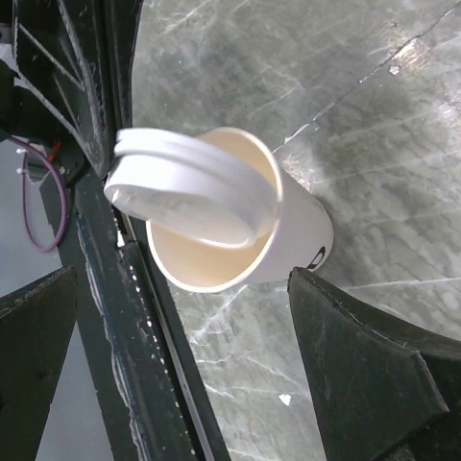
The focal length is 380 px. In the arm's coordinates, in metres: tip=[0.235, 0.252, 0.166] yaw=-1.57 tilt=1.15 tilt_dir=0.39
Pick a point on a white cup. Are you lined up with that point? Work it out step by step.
White cup: pixel (300, 239)
Spot straight below the gripper: (248, 276)
Offset right in the image ≈ 0.011 m
Offset up in the image ≈ 0.020 m
Image right, in the arm's axes = (cos(yaw), sin(yaw)) = (cos(-1.57), sin(-1.57)) = (0.001, -1.000)
Image up, in the arm's axes = (-sin(yaw), cos(yaw)) = (1.000, 0.001)
Move = offset right × image right + offset up × image up = 0.011 × (0.001, -1.000) + 0.020 × (1.000, 0.001) = (0.020, -0.011) m
New position = tip + move = (0.235, 0.252) + (0.020, -0.011) = (0.255, 0.241) m
Distance to move = √(0.020² + (-0.011)²) = 0.023 m
Lined up (within 0.02 m)? 0.023 ≥ 0.02, so no
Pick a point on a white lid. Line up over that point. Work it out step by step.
White lid: pixel (176, 181)
Spot straight below the gripper: (248, 276)
Offset right in the image ≈ 0.000 m
Offset up in the image ≈ 0.037 m
Image right, in the arm's axes = (cos(yaw), sin(yaw)) = (cos(-1.57), sin(-1.57)) = (0.001, -1.000)
Image up, in the arm's axes = (-sin(yaw), cos(yaw)) = (1.000, 0.001)
Move = offset right × image right + offset up × image up = 0.000 × (0.001, -1.000) + 0.037 × (1.000, 0.001) = (0.037, 0.000) m
New position = tip + move = (0.235, 0.252) + (0.037, 0.000) = (0.272, 0.252) m
Distance to move = √(0.037² + 0.000²) = 0.037 m
Lined up to begin with (within 0.02 m)? 0.037 ≥ 0.02, so no
